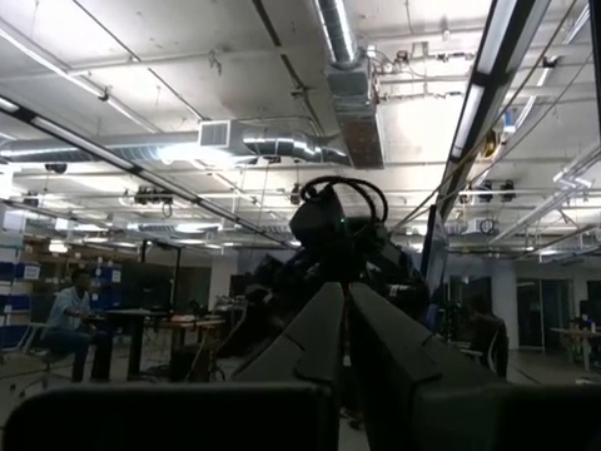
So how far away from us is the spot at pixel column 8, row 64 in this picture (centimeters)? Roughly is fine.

338cm

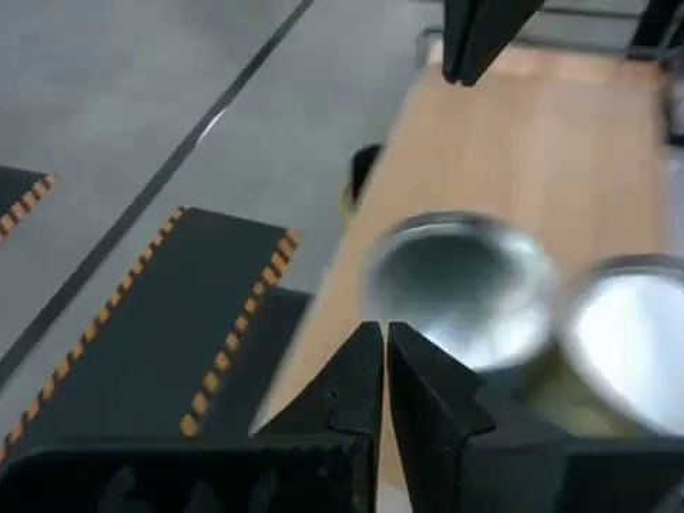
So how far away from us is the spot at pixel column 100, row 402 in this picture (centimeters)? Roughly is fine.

126cm

